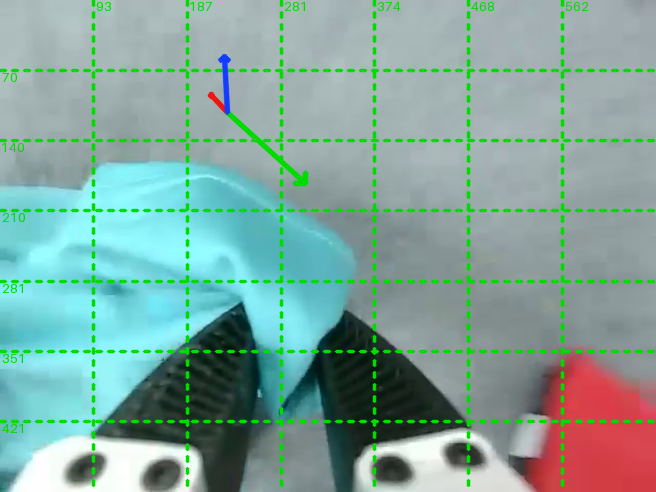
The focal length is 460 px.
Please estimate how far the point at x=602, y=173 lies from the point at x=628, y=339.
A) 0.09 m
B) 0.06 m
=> A)
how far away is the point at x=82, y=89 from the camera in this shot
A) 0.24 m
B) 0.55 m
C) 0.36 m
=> A)
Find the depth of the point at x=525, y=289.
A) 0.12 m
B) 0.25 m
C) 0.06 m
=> B)
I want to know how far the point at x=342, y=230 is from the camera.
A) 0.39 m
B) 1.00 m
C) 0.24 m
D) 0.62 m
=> C)
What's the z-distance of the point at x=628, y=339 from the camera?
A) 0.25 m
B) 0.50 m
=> A)
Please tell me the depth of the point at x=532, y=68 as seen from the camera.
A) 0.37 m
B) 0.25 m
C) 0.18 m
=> B)
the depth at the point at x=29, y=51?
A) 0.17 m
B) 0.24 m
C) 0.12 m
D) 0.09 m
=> B)
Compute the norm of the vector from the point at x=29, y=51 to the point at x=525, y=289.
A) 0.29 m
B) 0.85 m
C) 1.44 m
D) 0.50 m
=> A)
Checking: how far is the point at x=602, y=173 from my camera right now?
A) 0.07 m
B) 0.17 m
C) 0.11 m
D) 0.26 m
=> D)
